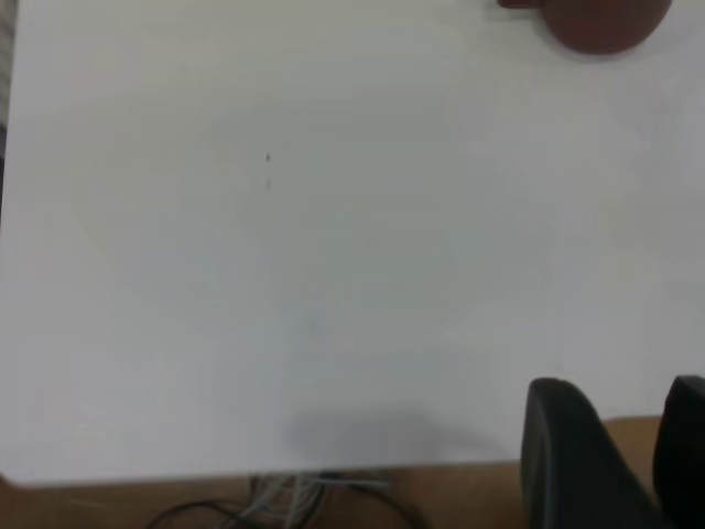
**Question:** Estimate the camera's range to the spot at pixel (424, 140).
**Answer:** 52.1 centimetres

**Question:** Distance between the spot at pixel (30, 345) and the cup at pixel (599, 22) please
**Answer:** 48.3 centimetres

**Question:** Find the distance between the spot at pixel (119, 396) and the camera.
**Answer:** 50.5 centimetres

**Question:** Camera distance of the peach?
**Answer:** I can't spot any peach.

